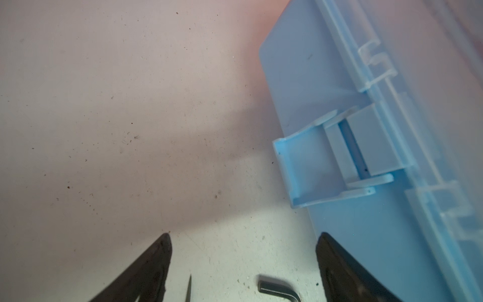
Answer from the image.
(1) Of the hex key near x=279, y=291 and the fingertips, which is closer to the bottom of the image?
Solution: the hex key near x=279, y=291
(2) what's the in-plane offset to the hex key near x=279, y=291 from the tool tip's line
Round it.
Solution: right 1 inch, down 4 inches
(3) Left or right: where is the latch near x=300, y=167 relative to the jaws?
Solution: right
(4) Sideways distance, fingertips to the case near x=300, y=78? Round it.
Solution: right 2 inches
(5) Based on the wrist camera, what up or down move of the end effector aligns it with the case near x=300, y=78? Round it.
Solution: up 3 inches
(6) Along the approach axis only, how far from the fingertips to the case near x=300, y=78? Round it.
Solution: about 3 inches
